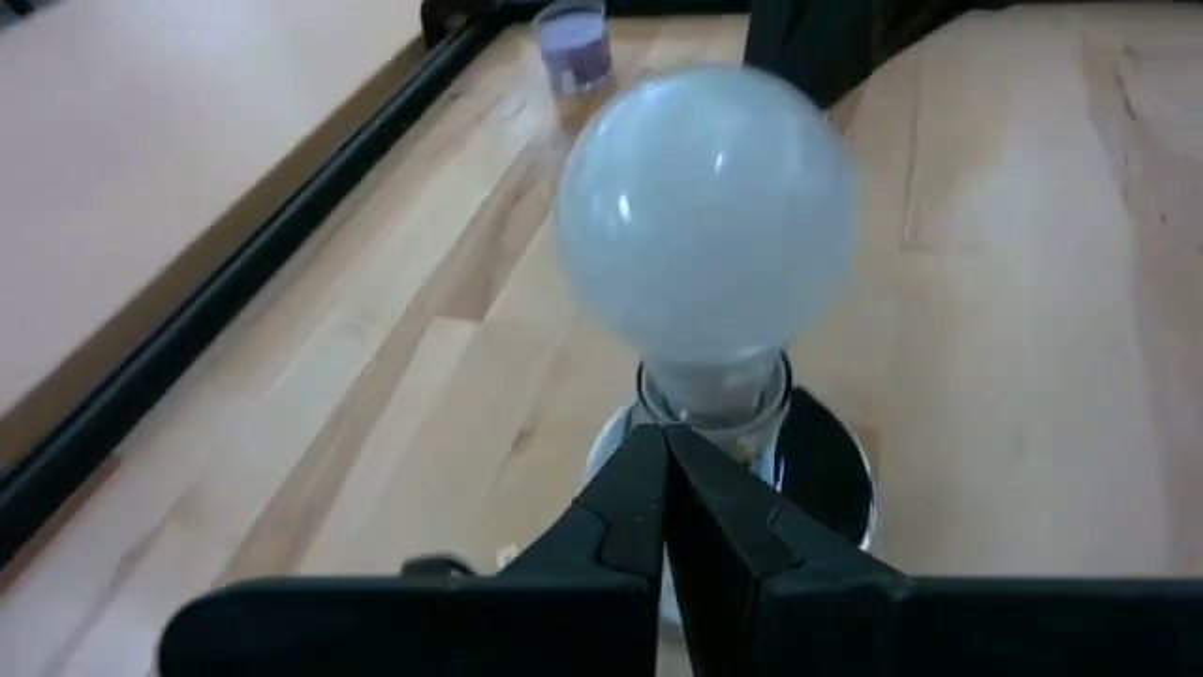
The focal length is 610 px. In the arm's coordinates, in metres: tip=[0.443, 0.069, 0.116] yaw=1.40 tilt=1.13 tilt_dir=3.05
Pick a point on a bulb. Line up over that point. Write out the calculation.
Bulb: at (703, 198)
Going straight down, the gripper lands at: (697, 654)
Gap right in the image ≈ 0.012 m
Gap up in the image ≈ 0.029 m
Image right, in the arm's axes = (cos(yaw), sin(yaw)) = (cos(1.40), sin(1.40)) = (0.170, 0.985)
Image up, in the arm's axes = (-sin(yaw), cos(yaw)) = (-0.985, 0.170)
Move = gap right × image right + gap up × image up = 0.012 × (0.170, 0.985) + 0.029 × (-0.985, 0.170) = (-0.027, 0.017) m
Target = tip + move = (0.443, 0.069) + (-0.027, 0.017) = (0.416, 0.086) m
Length of the move = √((-0.027)² + 0.017²) = 0.032 m
Lined up already (within 0.02 m)? 0.032 ≥ 0.02, so no
